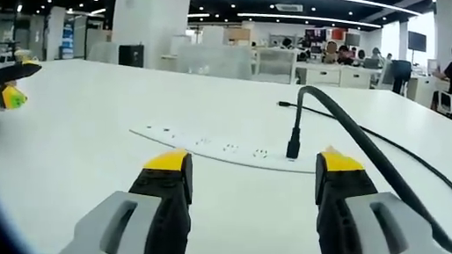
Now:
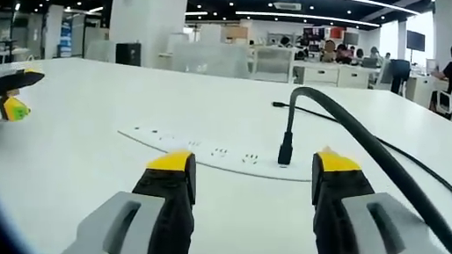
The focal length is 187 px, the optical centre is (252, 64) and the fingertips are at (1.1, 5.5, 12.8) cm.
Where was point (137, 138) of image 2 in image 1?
[150, 136]
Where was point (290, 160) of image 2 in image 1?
[298, 154]
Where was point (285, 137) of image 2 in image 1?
[293, 133]
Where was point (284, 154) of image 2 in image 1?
[292, 148]
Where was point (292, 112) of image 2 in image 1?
[299, 108]
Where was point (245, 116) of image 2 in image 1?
[252, 115]
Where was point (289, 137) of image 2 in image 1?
[297, 132]
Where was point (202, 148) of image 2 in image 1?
[214, 144]
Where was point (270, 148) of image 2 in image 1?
[278, 144]
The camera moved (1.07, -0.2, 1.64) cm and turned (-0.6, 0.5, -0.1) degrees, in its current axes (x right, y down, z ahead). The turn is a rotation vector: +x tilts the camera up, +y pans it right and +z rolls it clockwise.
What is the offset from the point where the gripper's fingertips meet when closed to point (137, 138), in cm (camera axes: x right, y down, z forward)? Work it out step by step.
Match in image 1: (150, 136)
Lens distortion: too large to triangulate
Depth ≈ 22.7 cm
Right of the camera ≈ -17.3 cm
Down from the camera ≈ 11.2 cm
From the fingertips = (right, down, depth) − fingertips = (-17.3, 11.2, 22.7) − (1.1, 5.5, 12.8) = (-18.4, 5.7, 9.9) cm
Between the fingers? no
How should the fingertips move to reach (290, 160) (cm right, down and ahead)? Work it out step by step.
Match in image 1: (298, 154)
Lens distortion: too large to triangulate
Depth ≈ 20.6 cm
Right of the camera ≈ 4.8 cm
Down from the camera ≈ 11.9 cm
From the fingertips = (right, down, depth) − fingertips = (4.8, 11.9, 20.6) − (1.1, 5.5, 12.8) = (3.7, 6.4, 7.8) cm
Between the fingers? no
